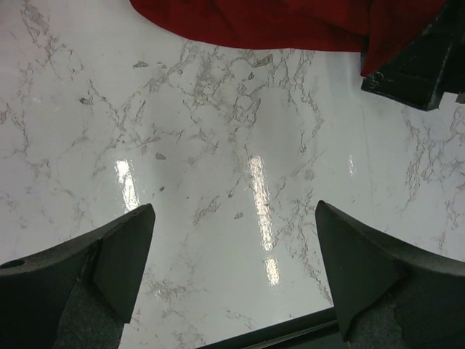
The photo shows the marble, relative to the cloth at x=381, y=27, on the left.
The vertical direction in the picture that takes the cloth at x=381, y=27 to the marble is down.
